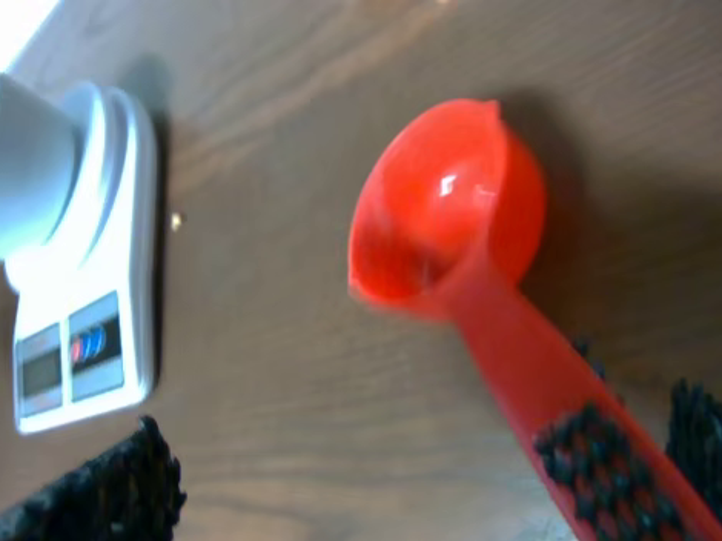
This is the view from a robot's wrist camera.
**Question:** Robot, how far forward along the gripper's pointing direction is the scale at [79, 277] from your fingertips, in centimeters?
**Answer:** 19.8 cm.

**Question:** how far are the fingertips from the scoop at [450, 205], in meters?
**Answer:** 0.093 m.

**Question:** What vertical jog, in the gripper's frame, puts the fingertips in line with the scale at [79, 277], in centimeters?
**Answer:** 5.5 cm down.

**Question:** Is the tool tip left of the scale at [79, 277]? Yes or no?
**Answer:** No.

